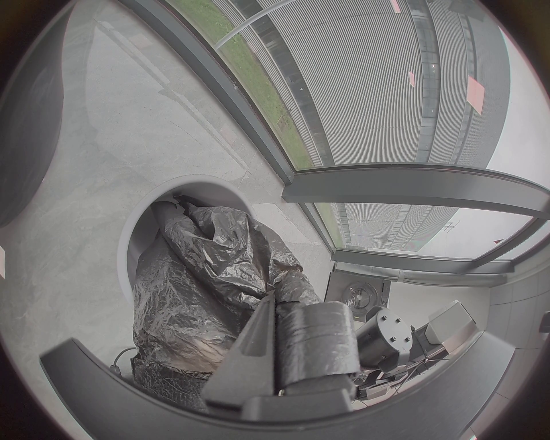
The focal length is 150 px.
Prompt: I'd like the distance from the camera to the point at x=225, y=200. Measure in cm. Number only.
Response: 24.6

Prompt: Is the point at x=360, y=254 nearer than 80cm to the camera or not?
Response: no

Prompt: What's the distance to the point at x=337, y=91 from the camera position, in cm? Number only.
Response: 36.0

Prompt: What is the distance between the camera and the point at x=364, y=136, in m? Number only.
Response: 0.473

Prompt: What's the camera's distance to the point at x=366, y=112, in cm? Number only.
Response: 38.4

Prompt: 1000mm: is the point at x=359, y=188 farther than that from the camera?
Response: no

